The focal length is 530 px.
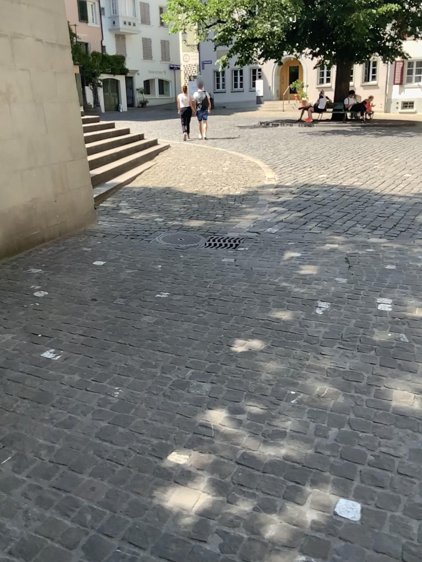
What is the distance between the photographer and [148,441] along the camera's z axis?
87.4 inches

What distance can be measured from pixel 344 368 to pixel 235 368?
58cm

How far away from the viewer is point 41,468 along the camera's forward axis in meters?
2.05

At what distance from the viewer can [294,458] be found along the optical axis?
83.6 inches

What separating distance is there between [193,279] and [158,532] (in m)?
2.54

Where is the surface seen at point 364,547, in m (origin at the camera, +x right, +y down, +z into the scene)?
(0.49, 0.86, 1.70)

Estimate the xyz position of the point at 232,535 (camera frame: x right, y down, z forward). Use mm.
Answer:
(71, 838, 1742)

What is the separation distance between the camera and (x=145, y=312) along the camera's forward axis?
3.56 meters

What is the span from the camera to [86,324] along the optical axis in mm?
3356

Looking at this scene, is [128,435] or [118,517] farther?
[128,435]

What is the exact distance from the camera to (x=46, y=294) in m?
3.85

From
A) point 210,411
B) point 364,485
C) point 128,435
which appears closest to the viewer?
point 364,485

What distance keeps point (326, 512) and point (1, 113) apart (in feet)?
14.1

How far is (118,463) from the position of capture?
6.83ft

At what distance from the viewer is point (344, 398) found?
2542 mm

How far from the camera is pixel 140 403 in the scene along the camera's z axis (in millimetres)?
2496

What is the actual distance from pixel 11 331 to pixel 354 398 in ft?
6.72

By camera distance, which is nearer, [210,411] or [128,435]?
[128,435]

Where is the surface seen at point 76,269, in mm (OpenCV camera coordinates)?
(-1123, -93, 4395)

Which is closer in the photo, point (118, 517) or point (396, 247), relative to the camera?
point (118, 517)

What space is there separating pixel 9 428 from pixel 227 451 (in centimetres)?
95

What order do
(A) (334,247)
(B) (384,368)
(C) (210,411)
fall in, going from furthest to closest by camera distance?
(A) (334,247) > (B) (384,368) > (C) (210,411)

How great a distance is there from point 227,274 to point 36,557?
9.25 feet
